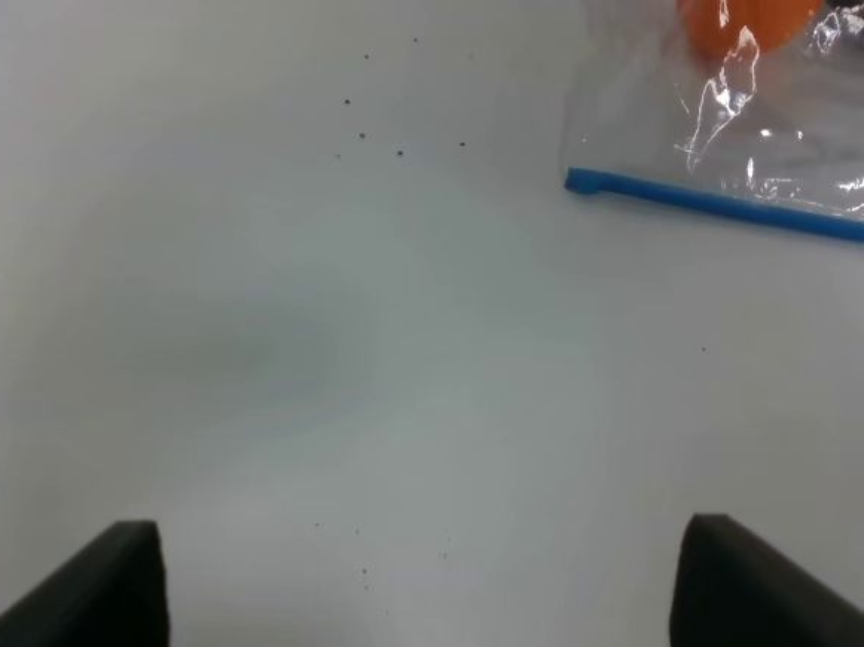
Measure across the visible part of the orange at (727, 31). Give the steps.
Physical size ≈ 6.2 cm
Endpoints: (686, 31), (802, 31)
Size in the image = 802 - 686 = 116 px
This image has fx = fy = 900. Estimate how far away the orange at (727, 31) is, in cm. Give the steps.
Distance from the camera = focal length × physical size / size in the image = 900 × 6.2 / 116 = 48.1 cm
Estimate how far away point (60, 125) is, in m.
0.467
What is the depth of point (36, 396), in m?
0.390
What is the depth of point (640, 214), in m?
0.455
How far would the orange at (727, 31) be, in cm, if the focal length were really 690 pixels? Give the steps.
Distance from the camera = focal length × physical size / size in the image = 690 × 6.2 / 116 = 36.9 cm
